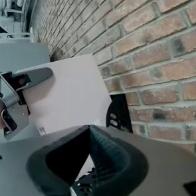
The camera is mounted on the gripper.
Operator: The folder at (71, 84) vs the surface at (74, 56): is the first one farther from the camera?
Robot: No
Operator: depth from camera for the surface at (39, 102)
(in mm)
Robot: 205 millimeters
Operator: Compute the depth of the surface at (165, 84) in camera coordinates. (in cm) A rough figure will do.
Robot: 25 centimeters
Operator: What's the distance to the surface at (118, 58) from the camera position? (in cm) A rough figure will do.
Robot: 33 centimeters
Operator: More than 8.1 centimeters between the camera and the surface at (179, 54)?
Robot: Yes
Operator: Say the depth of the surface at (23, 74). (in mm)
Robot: 169 millimeters
